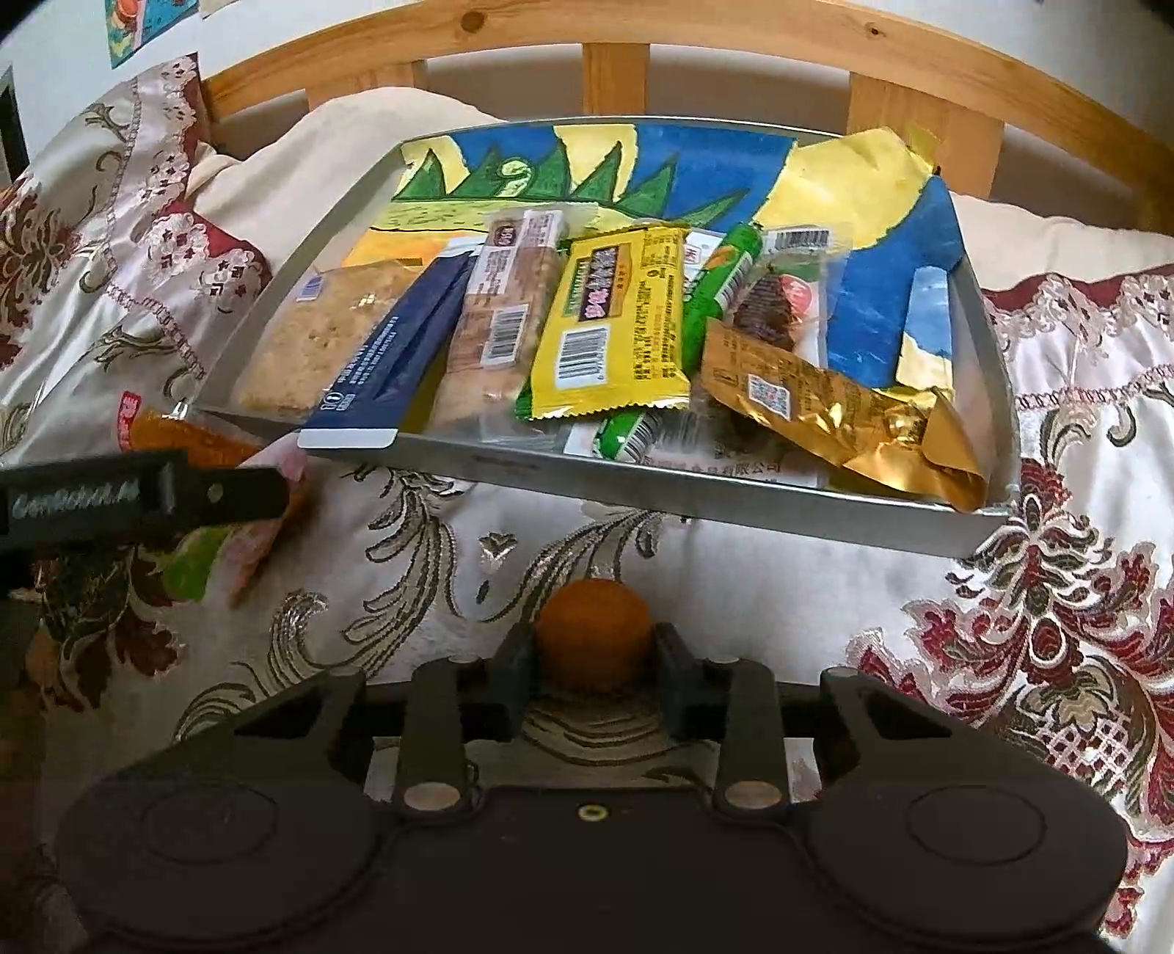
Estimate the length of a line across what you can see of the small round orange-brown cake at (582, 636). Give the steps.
True size ≈ 2.8 cm
Edges: (536, 636), (654, 636)
Size in the image = 654 - 536 = 118 px
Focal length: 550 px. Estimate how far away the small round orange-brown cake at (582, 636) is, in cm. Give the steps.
Distance from the camera = focal length · true size / size in the image = 550 · 2.8 / 118 = 13.1 cm
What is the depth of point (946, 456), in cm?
13.5
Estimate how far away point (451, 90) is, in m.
0.328
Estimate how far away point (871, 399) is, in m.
0.151
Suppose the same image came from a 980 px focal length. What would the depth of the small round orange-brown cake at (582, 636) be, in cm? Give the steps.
Distance from the camera = focal length · true size / size in the image = 980 · 2.8 / 118 = 23.3 cm
